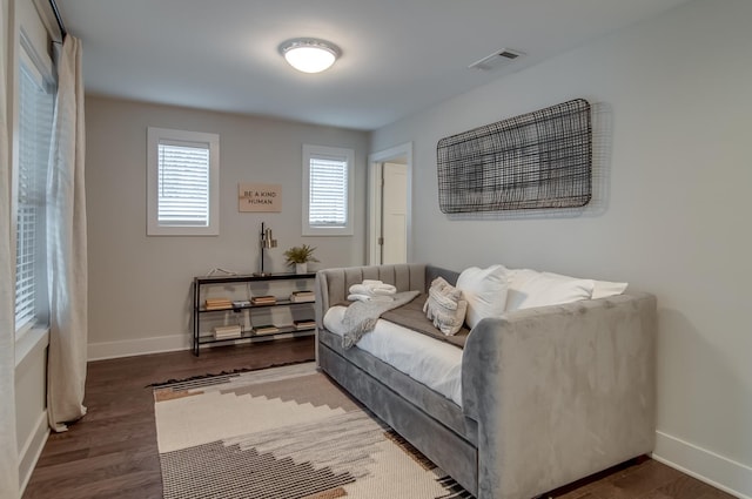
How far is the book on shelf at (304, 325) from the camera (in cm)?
452.3
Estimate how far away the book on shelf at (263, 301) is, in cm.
427.7
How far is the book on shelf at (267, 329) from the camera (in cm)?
432.0
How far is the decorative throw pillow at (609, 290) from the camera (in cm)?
222.9
